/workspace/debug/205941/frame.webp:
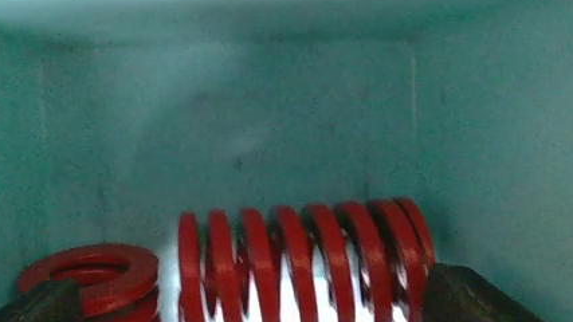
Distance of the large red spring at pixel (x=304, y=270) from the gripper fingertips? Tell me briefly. Around 1.4 centimeters, I'd say.
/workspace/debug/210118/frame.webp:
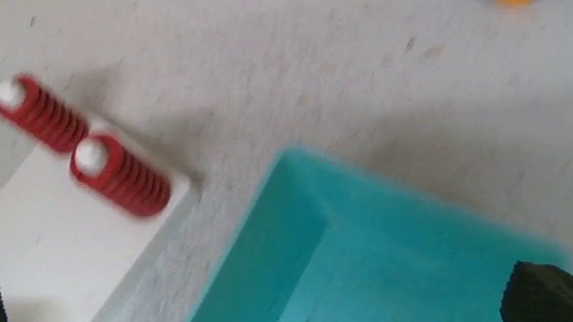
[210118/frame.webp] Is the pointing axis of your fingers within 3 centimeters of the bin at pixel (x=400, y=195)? No.
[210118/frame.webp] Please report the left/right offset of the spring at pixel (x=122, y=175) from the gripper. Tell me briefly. 5.9 centimeters left to line up with the spring at pixel (x=122, y=175).
